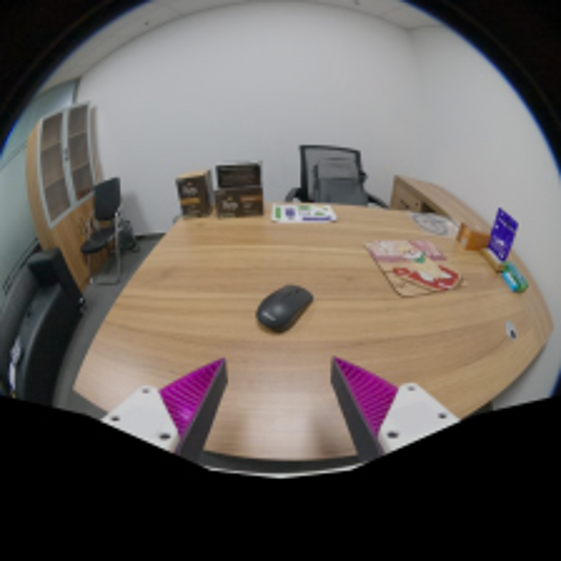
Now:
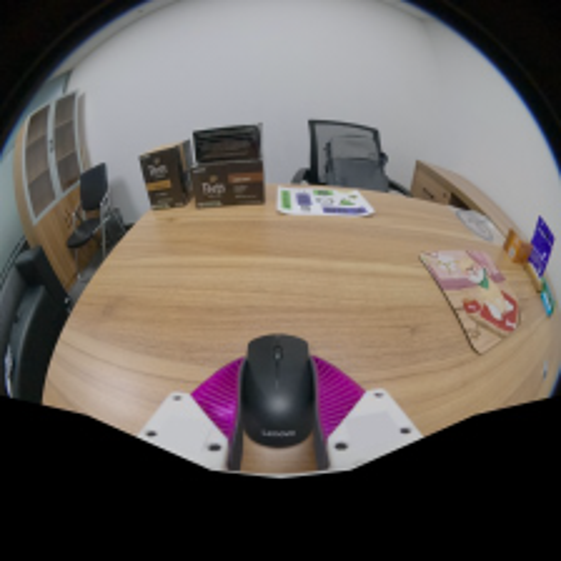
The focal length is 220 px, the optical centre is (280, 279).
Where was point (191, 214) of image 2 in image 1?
[214, 221]
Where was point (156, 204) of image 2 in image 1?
[187, 214]
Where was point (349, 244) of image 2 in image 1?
[316, 238]
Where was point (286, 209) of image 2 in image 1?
[277, 218]
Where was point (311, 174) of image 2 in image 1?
[302, 192]
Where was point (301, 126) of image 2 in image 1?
[293, 149]
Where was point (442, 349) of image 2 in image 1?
[369, 289]
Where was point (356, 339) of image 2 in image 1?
[313, 281]
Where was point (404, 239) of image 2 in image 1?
[356, 234]
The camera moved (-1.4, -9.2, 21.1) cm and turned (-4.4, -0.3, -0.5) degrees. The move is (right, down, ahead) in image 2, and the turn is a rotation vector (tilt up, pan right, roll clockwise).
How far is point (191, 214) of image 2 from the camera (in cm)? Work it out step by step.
In image 1: (214, 221)
Lens distortion: too large to triangulate
Depth by eye ≈ 41.5 cm
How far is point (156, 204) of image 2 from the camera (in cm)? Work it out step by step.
In image 1: (187, 214)
Lens distortion: too large to triangulate
Depth by eye ≈ 42.9 cm
